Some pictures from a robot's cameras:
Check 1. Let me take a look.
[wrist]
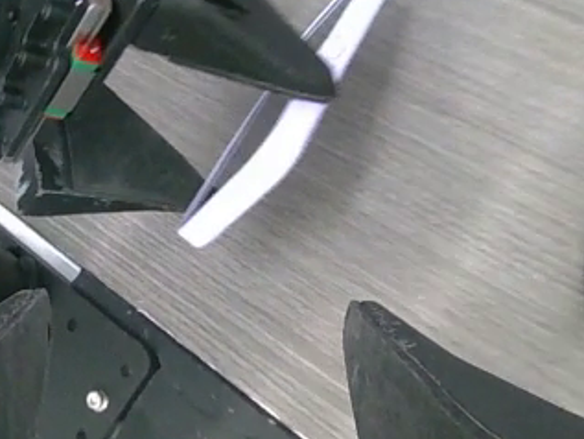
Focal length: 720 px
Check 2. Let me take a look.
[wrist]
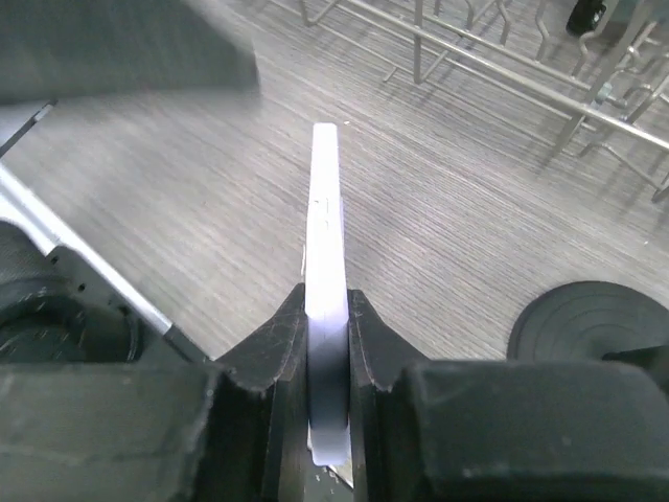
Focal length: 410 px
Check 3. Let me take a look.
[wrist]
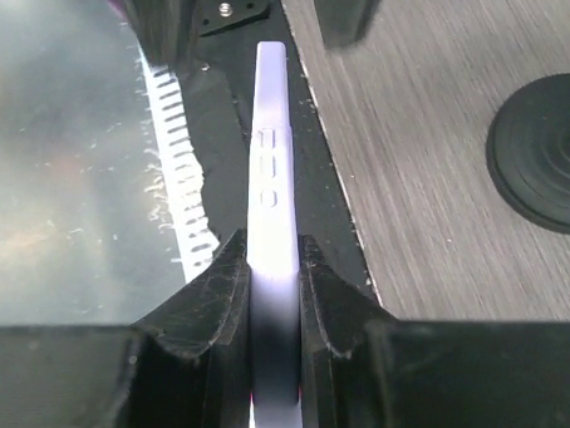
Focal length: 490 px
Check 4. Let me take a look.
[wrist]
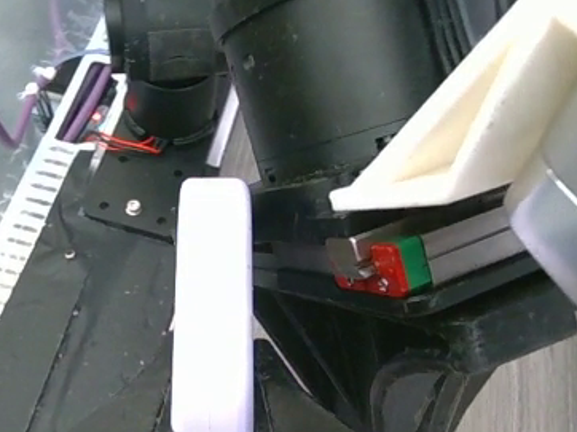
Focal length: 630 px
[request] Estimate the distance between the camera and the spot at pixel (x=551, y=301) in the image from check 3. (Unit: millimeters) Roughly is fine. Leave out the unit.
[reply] 313
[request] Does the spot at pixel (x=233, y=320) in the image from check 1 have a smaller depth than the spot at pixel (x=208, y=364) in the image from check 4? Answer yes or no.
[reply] no
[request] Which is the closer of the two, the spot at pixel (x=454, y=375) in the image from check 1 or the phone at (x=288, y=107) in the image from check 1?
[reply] spot at pixel (x=454, y=375) in the image from check 1
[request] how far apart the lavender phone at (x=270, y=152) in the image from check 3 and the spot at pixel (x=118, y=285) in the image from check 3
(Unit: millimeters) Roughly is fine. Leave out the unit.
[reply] 269
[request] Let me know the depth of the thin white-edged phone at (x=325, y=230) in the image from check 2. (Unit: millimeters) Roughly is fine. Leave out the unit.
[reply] 141
